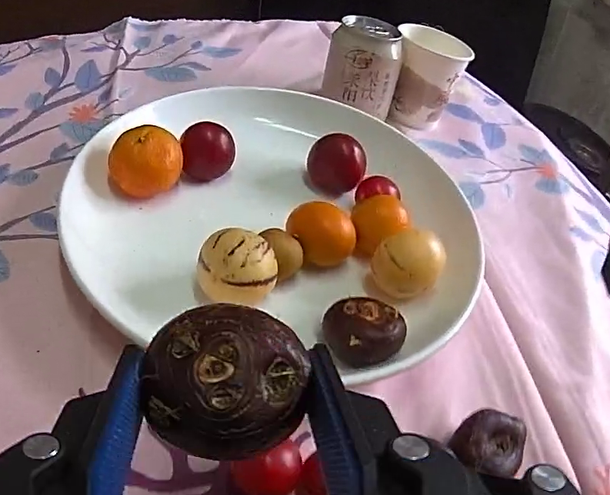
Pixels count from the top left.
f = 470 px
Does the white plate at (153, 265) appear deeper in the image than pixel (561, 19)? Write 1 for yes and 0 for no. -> 0
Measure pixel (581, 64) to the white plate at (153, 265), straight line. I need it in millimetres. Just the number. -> 1611
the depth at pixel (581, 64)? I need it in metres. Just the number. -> 1.318
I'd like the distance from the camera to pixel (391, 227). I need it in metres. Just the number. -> 0.276
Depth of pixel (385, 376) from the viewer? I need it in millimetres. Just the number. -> 204
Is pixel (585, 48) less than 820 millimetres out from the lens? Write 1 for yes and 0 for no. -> 0
